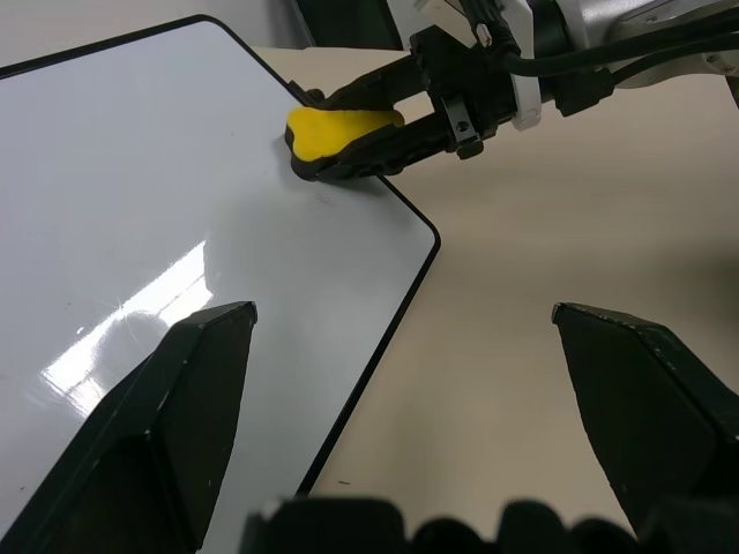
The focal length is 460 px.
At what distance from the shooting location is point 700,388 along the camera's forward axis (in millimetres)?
64

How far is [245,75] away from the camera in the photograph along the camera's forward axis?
0.269 meters

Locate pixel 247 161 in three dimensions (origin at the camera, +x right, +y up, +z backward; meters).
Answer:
(-0.065, 0.063, -0.241)

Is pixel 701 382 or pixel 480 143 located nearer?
pixel 701 382

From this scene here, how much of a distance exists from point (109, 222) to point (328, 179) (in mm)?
118

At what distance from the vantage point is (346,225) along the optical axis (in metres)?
0.258

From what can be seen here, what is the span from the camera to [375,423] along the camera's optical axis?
202mm

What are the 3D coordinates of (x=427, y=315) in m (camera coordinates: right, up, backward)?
(0.032, -0.020, -0.251)

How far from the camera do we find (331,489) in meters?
0.183

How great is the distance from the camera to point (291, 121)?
9.87 inches

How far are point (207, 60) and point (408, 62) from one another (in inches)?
4.55

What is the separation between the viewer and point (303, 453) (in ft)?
0.641

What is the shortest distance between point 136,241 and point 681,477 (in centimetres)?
19.0

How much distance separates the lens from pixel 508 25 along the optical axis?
185mm

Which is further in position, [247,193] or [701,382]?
[247,193]

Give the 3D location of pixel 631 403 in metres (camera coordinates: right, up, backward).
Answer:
(0.043, -0.021, -0.074)

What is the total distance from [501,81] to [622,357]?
6.82 inches

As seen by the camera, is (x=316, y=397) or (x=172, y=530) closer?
(x=172, y=530)

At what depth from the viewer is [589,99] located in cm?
22.2

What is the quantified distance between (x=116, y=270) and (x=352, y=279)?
0.114 meters

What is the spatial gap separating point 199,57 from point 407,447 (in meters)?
0.238
